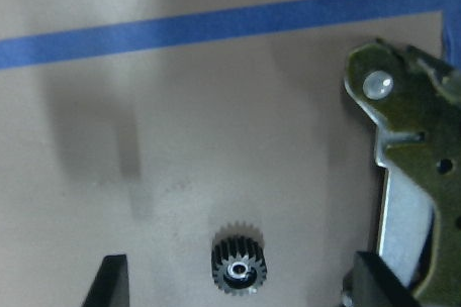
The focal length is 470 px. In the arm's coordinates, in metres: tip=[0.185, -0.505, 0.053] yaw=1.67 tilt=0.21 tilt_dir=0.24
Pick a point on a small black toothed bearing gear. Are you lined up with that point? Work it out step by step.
Small black toothed bearing gear: at (239, 271)
Spot straight below the gripper: (232, 225)
Error right in the image: about 0.002 m
Error up in the image: about -0.016 m
Image right, in the arm's axes = (cos(yaw), sin(yaw)) = (cos(1.67), sin(1.67)) = (-0.099, 0.995)
Image up, in the arm's axes = (-sin(yaw), cos(yaw)) = (-0.995, -0.099)
Move = error right * image right + error up * image up = 0.002 * (-0.099, 0.995) + (-0.016) * (-0.995, -0.099) = (0.016, 0.004) m
New position = tip + move = (0.185, -0.505) + (0.016, 0.004) = (0.201, -0.501) m
Length of the move = sqrt(0.016^2 + 0.004^2) = 0.016 m
Lined up (within 0.02 m)? 0.016 < 0.02, so yes
